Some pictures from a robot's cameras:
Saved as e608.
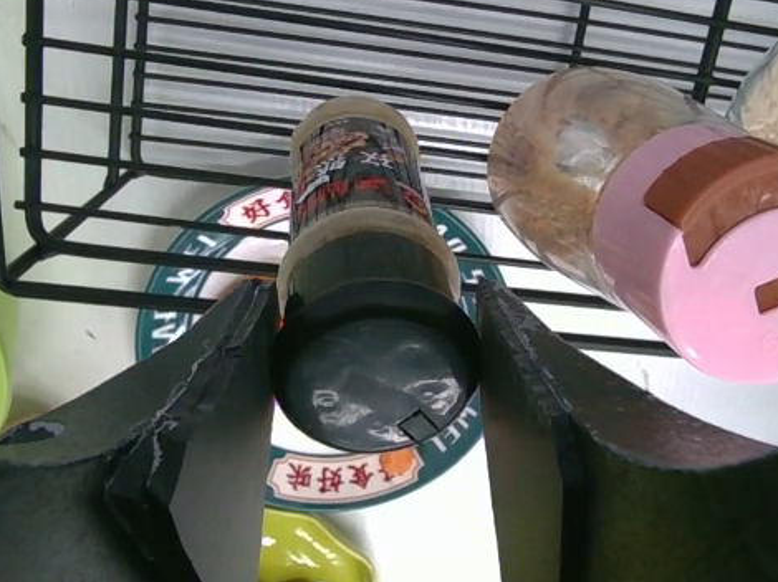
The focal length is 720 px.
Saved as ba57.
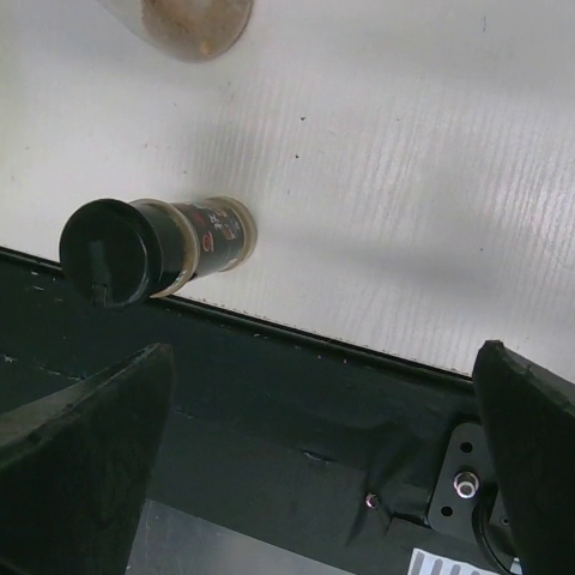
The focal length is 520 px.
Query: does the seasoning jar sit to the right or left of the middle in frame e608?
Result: right
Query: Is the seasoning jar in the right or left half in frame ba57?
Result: left
